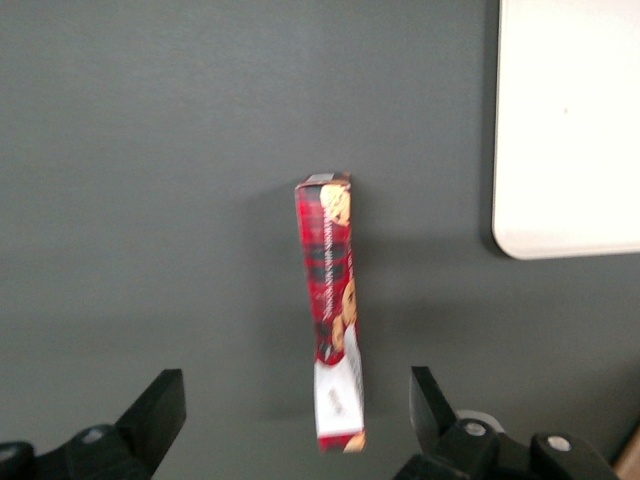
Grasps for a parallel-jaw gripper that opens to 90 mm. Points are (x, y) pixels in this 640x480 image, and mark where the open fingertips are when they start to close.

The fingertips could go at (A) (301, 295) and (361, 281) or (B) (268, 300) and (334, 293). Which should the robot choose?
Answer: A

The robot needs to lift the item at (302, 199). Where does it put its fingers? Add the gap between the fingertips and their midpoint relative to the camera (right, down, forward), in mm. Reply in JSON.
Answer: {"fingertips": [[302, 323], [366, 318]], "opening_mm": 55, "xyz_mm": [10, 65, 332]}

